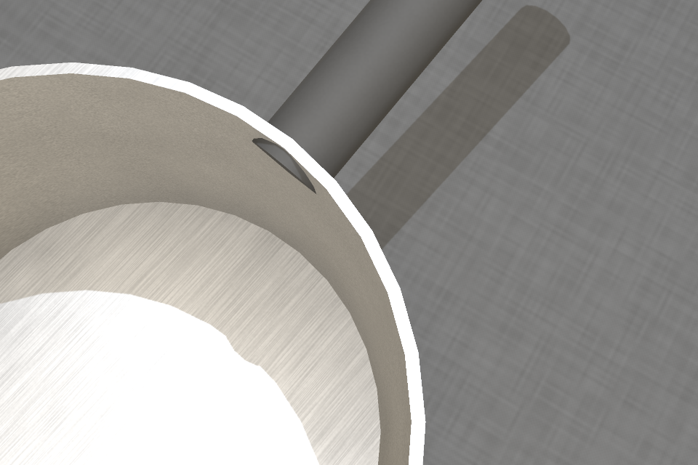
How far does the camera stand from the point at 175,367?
0.829 ft

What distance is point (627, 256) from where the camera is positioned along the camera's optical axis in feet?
0.881

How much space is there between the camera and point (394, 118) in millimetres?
283

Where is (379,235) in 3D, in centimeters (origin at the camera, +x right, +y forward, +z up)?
(1.1, 27.0, -0.1)

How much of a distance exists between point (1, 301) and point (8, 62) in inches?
3.77

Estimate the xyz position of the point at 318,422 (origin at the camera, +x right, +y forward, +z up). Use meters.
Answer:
(-0.010, 0.248, -0.063)

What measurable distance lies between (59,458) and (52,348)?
0.037m

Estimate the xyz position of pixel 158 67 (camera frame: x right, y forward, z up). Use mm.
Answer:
(-74, 289, 64)

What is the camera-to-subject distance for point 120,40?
0.958 ft

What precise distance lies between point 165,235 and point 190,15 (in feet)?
0.301

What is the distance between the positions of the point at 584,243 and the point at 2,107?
19.4cm

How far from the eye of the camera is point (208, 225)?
267 mm

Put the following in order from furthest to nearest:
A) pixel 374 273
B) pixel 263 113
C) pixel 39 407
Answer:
1. pixel 263 113
2. pixel 39 407
3. pixel 374 273

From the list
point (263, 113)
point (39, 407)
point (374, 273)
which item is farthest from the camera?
point (263, 113)

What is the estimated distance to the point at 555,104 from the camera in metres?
0.285

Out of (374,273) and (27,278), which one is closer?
(374,273)

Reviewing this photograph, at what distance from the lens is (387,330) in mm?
184

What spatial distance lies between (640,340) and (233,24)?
19.3 centimetres

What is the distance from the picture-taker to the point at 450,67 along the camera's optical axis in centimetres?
28.9

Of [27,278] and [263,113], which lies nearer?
[27,278]

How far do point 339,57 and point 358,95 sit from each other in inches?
0.42

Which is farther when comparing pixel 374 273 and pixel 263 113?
pixel 263 113

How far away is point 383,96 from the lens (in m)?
0.182
